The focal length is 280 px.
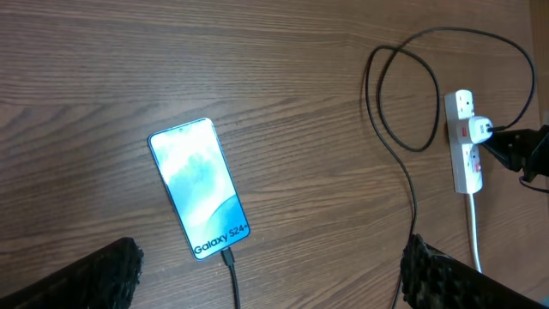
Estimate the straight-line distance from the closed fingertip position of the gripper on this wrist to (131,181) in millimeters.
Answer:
262

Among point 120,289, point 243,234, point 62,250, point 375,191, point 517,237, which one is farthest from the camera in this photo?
point 517,237

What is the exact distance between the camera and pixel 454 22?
0.584 metres

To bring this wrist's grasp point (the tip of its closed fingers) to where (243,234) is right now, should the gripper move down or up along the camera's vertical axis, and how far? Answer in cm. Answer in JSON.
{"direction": "down", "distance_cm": 6.7}

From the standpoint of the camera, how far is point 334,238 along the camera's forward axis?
0.428 meters

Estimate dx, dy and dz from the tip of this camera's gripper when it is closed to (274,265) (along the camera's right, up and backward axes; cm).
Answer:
(0.0, -11.7, -28.5)

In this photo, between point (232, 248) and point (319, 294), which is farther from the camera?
point (319, 294)

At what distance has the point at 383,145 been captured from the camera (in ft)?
1.582

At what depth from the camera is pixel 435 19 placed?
21.88 inches

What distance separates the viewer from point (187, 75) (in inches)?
13.20

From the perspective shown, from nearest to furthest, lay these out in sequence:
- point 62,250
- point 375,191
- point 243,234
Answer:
point 62,250
point 243,234
point 375,191

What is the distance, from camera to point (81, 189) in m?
0.284

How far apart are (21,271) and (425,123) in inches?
24.40

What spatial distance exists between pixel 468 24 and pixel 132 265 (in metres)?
0.773

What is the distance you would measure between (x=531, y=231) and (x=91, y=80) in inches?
38.99

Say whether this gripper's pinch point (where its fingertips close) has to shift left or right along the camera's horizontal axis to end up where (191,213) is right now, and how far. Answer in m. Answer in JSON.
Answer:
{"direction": "left", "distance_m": 0.097}

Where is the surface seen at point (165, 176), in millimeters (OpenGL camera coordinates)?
(-123, -24, -314)

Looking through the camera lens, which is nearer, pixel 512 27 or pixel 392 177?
pixel 392 177

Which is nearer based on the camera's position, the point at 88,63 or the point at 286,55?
the point at 88,63

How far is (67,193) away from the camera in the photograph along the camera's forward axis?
0.279 meters

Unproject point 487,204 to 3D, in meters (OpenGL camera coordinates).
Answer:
(0.480, -0.112, -0.623)

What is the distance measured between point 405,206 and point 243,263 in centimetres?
31.3

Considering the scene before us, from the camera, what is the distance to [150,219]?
0.313 metres

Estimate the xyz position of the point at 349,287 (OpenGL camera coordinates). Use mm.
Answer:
(117, -210, -438)

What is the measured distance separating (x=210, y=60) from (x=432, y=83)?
439 mm

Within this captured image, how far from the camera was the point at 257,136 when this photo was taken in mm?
374

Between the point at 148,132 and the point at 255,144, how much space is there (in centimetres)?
13.0
